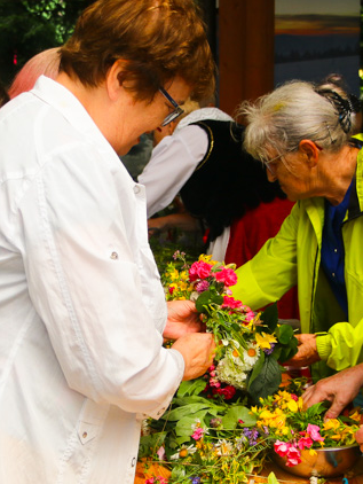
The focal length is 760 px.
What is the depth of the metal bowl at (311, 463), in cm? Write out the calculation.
Edge pixels: (275, 463), (361, 454)
Actual size ~ 23.0 cm
Size in the image = sqrt((361 - 275)**2 + (463 - 454)**2) = 86 px
Distance from the camera = focal length * actual size / size in the image = 760 * 23.0 / 86 = 203.3 cm
